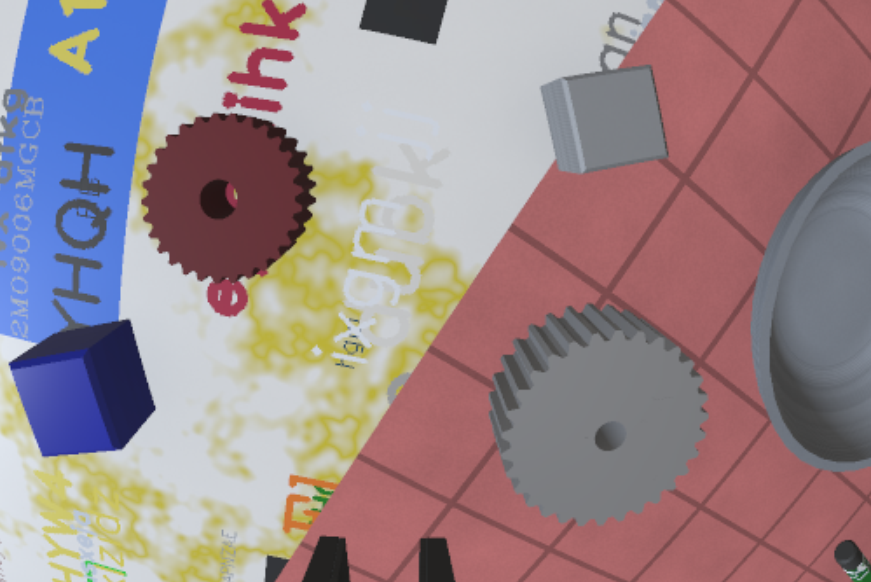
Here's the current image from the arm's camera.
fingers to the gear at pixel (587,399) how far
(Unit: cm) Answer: About 6.0 cm straight-line.
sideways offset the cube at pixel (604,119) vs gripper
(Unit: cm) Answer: About 4.6 cm to the right, I think.
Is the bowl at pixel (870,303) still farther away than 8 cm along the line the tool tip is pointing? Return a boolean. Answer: False
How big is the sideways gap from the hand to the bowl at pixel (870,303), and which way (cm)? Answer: From here, 14.4 cm to the right.
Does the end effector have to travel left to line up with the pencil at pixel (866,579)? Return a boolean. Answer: False
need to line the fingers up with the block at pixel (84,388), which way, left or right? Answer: Left for the block at pixel (84,388).
